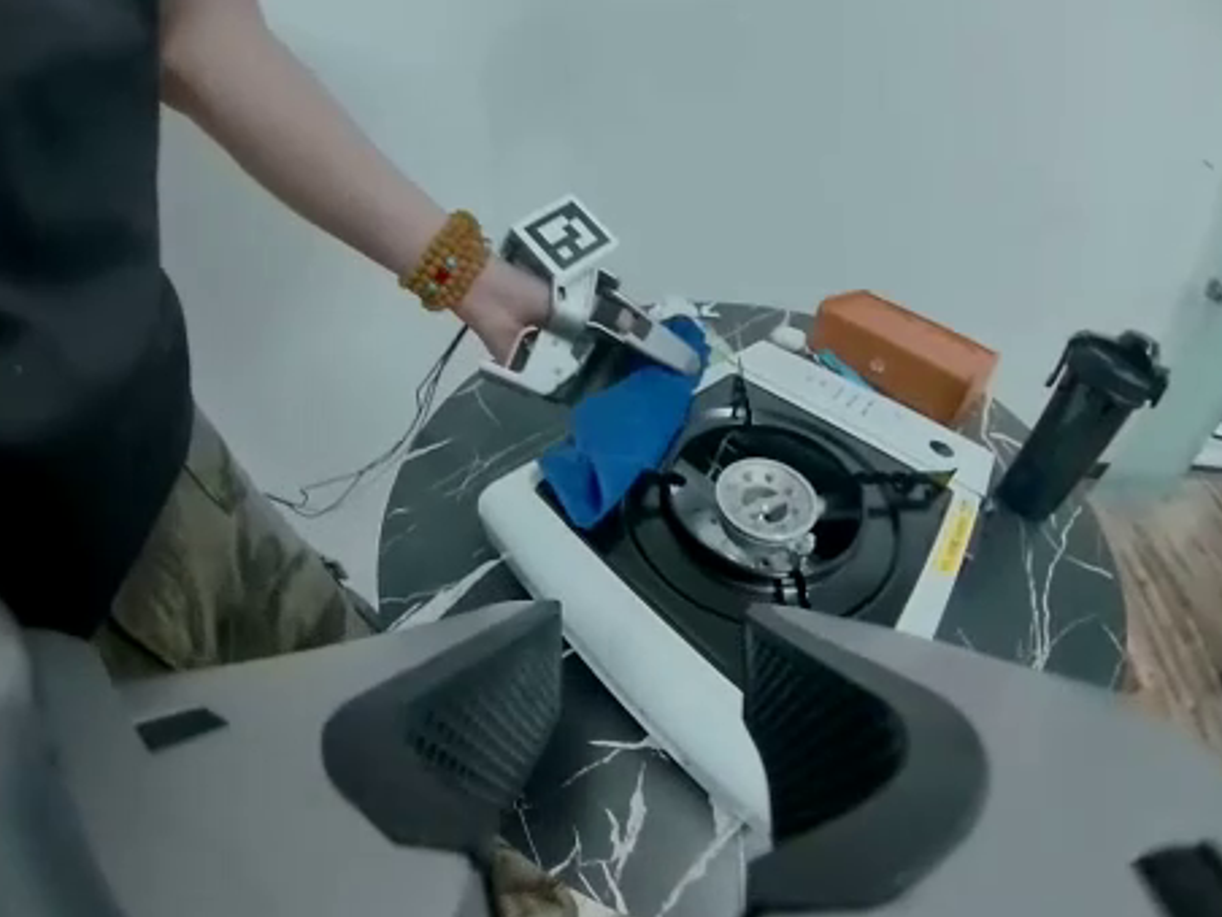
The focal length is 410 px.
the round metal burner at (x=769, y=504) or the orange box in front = the round metal burner
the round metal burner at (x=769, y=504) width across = 0.068 metres
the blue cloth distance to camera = 0.271 metres
